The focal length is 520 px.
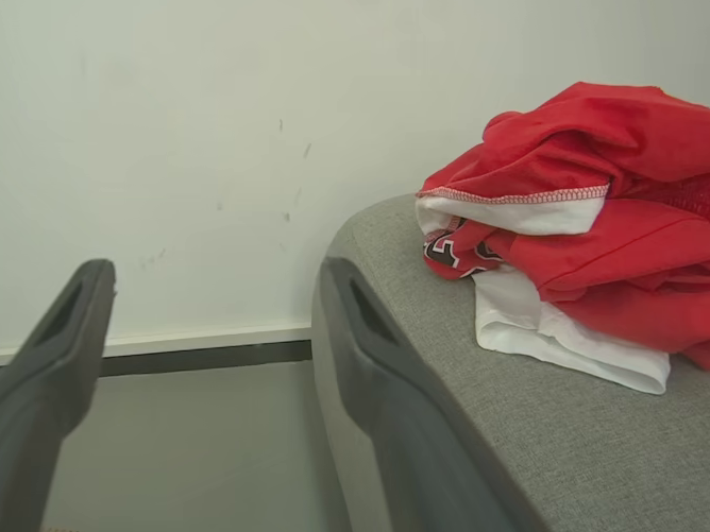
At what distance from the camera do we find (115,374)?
0.746 m

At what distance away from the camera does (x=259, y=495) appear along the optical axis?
613mm

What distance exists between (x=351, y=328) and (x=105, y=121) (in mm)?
599

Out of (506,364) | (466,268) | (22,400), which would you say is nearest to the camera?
(22,400)

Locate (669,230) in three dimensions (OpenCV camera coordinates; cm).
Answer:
(16.3, -1.9, 30.8)

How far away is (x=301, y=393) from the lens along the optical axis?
0.755 metres

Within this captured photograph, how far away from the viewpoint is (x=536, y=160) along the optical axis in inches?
12.25

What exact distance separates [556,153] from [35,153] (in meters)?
0.572

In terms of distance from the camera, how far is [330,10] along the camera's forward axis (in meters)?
0.579

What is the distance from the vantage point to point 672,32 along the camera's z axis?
679mm

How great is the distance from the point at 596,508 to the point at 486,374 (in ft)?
0.307

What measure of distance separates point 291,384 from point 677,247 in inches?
22.21

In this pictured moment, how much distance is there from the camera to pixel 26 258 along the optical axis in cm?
63.0

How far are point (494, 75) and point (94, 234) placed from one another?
54.3 centimetres

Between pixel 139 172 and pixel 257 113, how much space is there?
16.8 centimetres

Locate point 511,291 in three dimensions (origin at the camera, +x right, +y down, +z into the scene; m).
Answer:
(0.103, 0.017, 0.378)

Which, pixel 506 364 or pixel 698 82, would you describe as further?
pixel 698 82

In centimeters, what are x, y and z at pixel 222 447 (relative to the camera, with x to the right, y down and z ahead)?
(-17.4, 24.2, 66.5)

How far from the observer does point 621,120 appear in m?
0.308

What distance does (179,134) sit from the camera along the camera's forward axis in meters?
0.603

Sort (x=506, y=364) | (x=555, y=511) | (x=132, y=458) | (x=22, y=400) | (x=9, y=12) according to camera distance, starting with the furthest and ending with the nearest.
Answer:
(x=132, y=458) → (x=9, y=12) → (x=506, y=364) → (x=555, y=511) → (x=22, y=400)

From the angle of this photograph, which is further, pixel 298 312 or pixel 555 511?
pixel 298 312

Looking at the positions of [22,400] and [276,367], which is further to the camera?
[276,367]
